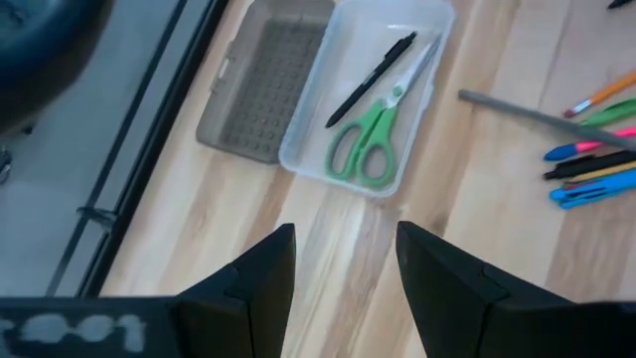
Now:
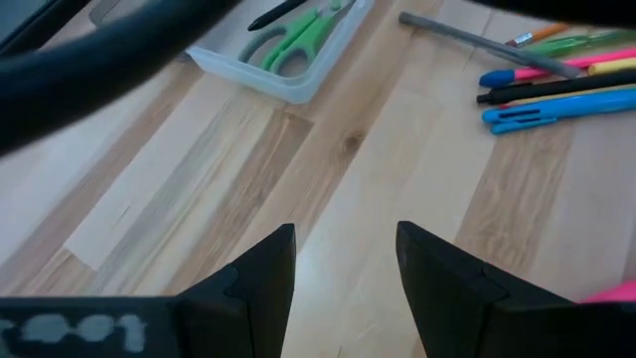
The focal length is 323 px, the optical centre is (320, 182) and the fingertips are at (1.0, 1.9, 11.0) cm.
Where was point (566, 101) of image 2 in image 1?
[630, 176]
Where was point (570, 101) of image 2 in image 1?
[634, 176]
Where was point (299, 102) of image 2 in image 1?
[387, 195]
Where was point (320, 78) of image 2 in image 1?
[402, 175]
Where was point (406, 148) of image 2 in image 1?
[486, 227]
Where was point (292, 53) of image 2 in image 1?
[371, 149]
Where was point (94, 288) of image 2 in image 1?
out of view
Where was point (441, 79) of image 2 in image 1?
[507, 155]
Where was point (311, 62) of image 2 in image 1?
[389, 156]
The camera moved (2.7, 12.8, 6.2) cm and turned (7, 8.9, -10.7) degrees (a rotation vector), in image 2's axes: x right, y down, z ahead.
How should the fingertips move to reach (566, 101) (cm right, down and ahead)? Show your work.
In image 1: (630, 176)
Lens distortion: small
Corrected for the turn = (630, 176) rotated by (-7, -8.9, 10.7) degrees = (542, 261)
Disparity in y = 261 − 101 = 160 px
Pixels from centre = 261 − 182 = 79 px
Depth = (focal length × move down − pixels from centre × move ahead) / disparity = (323 × 12.8 − 79 × 6.2) / 160 = (4134.4 − 489.8) / 160 = 3644.6 / 160 = 22.8 cm
Right of the camera ≈ 17.7 cm
Down from the camera ≈ -5.8 cm
From the fingertips = (right, down, depth) − fingertips = (17.7, -5.8, 22.8) − (1.0, 1.9, 11.0) = (16.7, -7.7, 11.8) cm
Between the fingers? no
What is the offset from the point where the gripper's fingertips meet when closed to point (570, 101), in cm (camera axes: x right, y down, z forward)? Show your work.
In image 1: (634, 176)
Lens distortion: small
Corrected for the turn = (634, 176) rotated by (-7, -8.9, 10.7) degrees = (545, 262)
Disparity in y = 262 − 101 = 161 px
Pixels from centre = 262 − 182 = 80 px
Depth = (focal length × move down − pixels from centre × move ahead) / disparity = (323 × 12.8 − 80 × 6.2) / 161 = (4134.4 − 496) / 161 = 3638.4 / 161 = 22.6 cm
Right of the camera ≈ 17.8 cm
Down from the camera ≈ -5.7 cm
From the fingertips = (right, down, depth) − fingertips = (17.8, -5.7, 22.6) − (1.0, 1.9, 11.0) = (16.8, -7.6, 11.6) cm
Between the fingers? no
